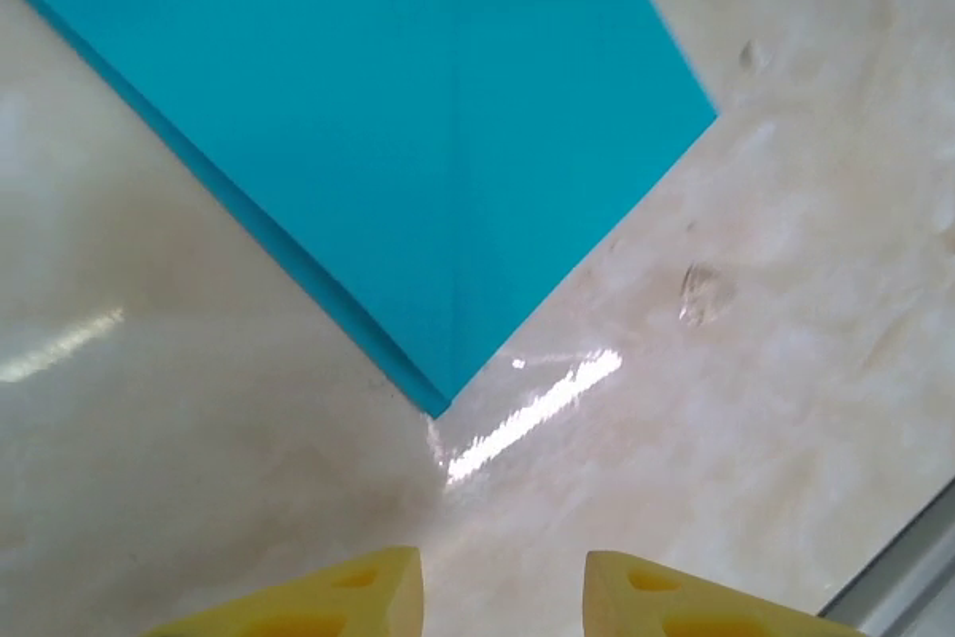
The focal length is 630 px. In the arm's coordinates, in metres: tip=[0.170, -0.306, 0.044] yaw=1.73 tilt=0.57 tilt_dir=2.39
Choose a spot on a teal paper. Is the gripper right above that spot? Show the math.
Teal paper: pixel (425, 132)
Where the gripper would land: (423, 502)
Gap right in the image ≈ 0.000 m
Gap up in the image ≈ 0.072 m
Image right, in the arm's axes = (cos(yaw), sin(yaw)) = (cos(1.73), sin(1.73)) = (-0.159, 0.987)
Image up, in the arm's axes = (-sin(yaw), cos(yaw)) = (-0.987, -0.159)
Move = gap right × image right + gap up × image up = 0.000 × (-0.159, 0.987) + 0.072 × (-0.987, -0.159) = (-0.071, -0.011) m
Target = tip + move = (0.170, -0.306) + (-0.071, -0.011) = (0.099, -0.317) m
Length of the move = √((-0.071)² + (-0.011)²) = 0.072 m
Lined up (within 0.02 m)? 0.072 ≥ 0.02, so no
